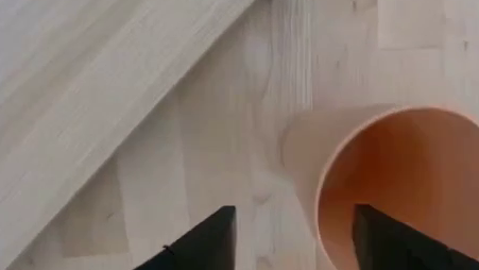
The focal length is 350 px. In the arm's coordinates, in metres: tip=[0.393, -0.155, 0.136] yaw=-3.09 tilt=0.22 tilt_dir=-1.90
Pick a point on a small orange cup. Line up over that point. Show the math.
Small orange cup: pixel (410, 188)
Going straight down, the gripper lands at: (259, 156)
Error right in the image ≈ 0.073 m
Error up in the image ≈ -0.007 m
Image right, in the arm's axes = (cos(yaw), sin(yaw)) = (cos(-3.09), sin(-3.09)) = (-0.999, -0.052)
Image up, in the arm's axes = (-sin(yaw), cos(yaw)) = (0.052, -0.999)
Move = error right × image right + error up × image up = 0.073 × (-0.999, -0.052) + (-0.007) × (0.052, -0.999) = (-0.073, 0.003) m
New position = tip + move = (0.393, -0.155) + (-0.073, 0.003) = (0.320, -0.152) m
Distance to move = √((-0.073)² + 0.003²) = 0.073 m
Lined up already (within 0.02 m)? 0.073 ≥ 0.02, so no
